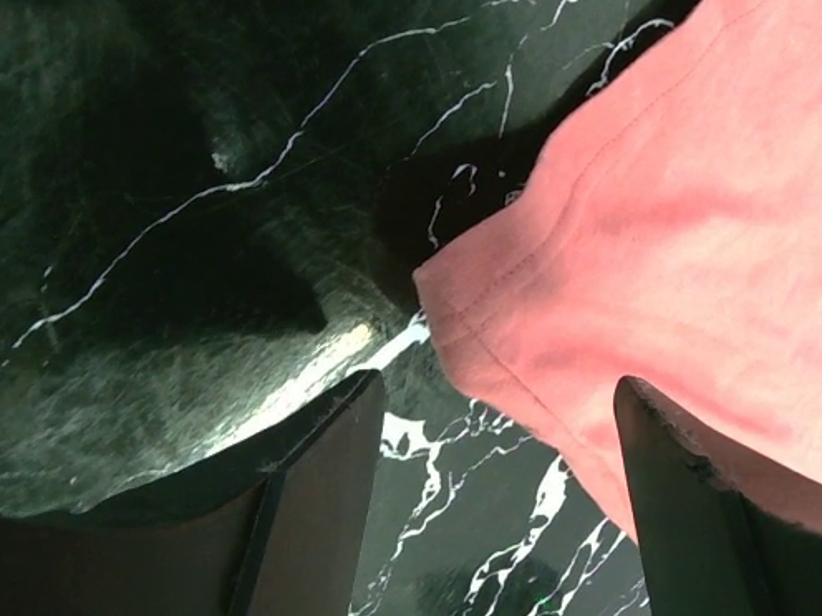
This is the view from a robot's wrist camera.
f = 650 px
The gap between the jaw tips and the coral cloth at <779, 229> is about 5.8 in.
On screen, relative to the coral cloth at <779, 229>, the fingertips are lower.
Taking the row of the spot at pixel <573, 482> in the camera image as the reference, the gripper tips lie above it.
